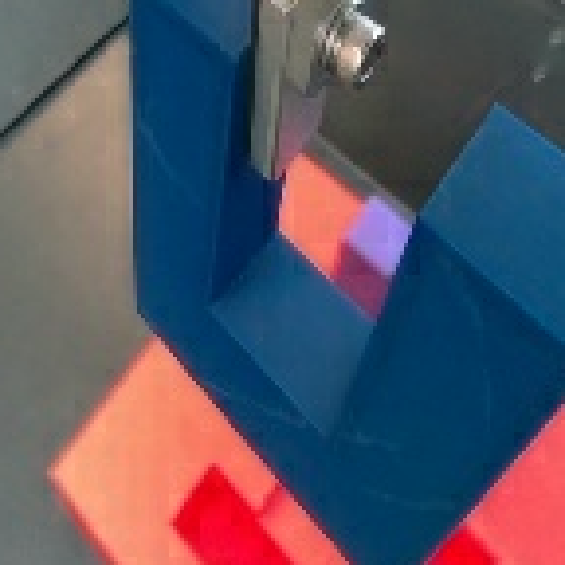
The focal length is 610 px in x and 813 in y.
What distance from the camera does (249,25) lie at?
0.123 m

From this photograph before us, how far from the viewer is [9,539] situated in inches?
14.22

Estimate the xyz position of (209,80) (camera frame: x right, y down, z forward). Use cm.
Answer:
(-1.5, -3.2, 12.6)

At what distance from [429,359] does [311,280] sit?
2.43 inches

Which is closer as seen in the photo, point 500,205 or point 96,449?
point 500,205

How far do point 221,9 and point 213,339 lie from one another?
0.076m

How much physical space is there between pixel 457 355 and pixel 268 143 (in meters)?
0.050

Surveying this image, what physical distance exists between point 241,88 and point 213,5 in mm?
14

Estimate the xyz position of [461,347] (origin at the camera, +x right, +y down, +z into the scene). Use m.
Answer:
(0.031, 0.008, 0.115)

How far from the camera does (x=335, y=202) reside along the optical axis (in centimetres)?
42.1

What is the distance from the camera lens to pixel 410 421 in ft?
0.444

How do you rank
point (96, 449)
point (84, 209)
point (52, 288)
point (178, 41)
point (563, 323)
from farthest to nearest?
1. point (84, 209)
2. point (52, 288)
3. point (96, 449)
4. point (178, 41)
5. point (563, 323)

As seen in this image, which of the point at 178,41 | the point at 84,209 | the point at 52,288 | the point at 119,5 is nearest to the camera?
the point at 178,41

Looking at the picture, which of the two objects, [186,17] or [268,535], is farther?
[268,535]

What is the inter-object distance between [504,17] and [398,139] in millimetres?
106

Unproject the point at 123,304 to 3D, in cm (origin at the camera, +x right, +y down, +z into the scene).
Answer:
(-11.4, 1.2, 43.3)

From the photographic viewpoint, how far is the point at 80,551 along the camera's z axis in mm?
364

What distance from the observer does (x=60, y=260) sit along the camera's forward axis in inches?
17.32

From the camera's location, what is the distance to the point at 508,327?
0.106 metres

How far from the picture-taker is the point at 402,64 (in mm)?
451

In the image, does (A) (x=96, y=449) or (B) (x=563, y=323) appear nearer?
(B) (x=563, y=323)

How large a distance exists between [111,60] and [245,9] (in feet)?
1.442

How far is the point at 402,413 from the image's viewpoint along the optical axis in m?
0.136
